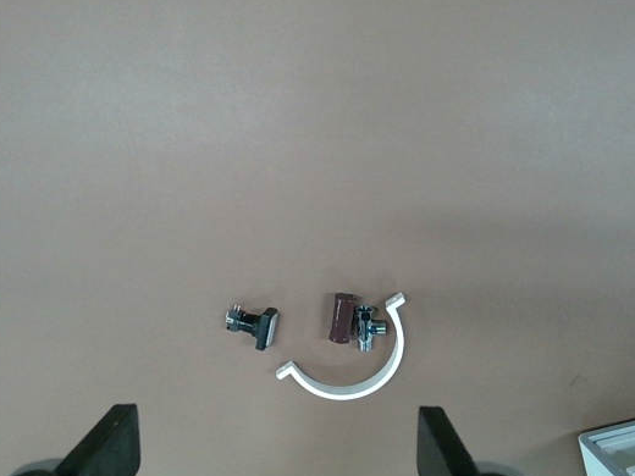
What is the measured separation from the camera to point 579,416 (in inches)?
25.66

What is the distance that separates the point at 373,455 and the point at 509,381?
0.218 m

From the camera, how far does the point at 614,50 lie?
569 mm

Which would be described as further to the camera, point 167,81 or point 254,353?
point 254,353

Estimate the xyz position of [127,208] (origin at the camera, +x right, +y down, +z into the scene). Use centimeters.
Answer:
(-24.8, -3.9, 61.2)

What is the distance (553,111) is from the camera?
0.582 meters

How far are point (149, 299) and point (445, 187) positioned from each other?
0.416 m

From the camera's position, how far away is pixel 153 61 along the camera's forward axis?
0.580m

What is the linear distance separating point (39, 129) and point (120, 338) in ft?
0.960

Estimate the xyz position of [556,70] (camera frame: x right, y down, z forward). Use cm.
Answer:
(28.5, -20.0, 57.4)

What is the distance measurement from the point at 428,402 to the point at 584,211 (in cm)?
32.3

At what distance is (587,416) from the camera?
0.652 meters

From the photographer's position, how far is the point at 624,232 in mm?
606

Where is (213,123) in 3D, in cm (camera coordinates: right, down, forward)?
(-13.0, -14.2, 59.1)

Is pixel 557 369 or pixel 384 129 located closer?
pixel 384 129

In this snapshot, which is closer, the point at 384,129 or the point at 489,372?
the point at 384,129

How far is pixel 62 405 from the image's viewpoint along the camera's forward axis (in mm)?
663

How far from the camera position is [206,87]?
584 millimetres

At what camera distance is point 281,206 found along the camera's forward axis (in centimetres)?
60.8

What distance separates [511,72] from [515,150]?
93 mm

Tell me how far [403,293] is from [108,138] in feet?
1.408
